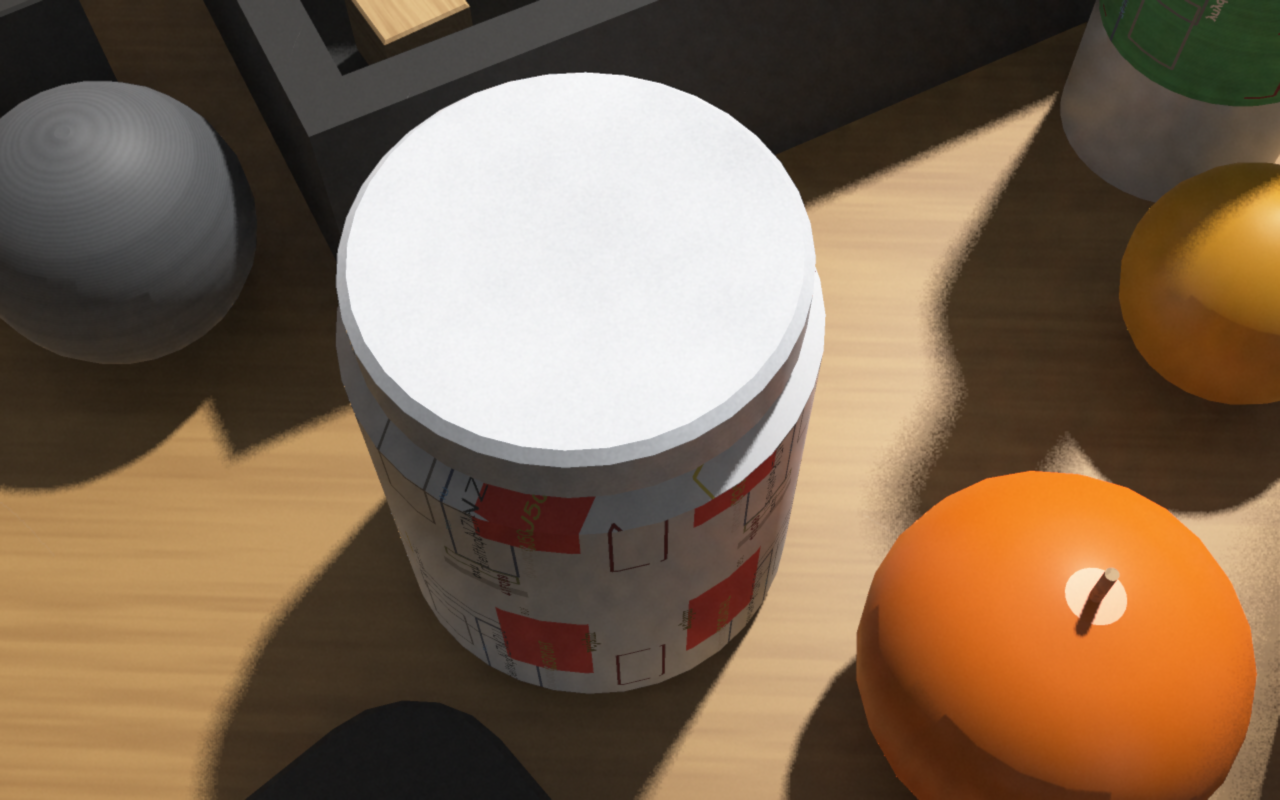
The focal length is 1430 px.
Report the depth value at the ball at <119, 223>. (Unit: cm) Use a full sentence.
From the viewpoint of this photo, the ball at <119, 223> is 31.0cm away.
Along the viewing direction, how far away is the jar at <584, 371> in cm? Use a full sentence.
In this image, the depth of the jar at <584, 371> is roughly 23.0cm.
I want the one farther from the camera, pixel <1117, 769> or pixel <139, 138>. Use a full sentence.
Of pixel <1117, 769> and pixel <139, 138>, the one farther from the camera is pixel <139, 138>.
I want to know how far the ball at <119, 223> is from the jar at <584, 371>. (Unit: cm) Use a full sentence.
The distance separating the ball at <119, 223> and the jar at <584, 371> is roughly 13.5cm.
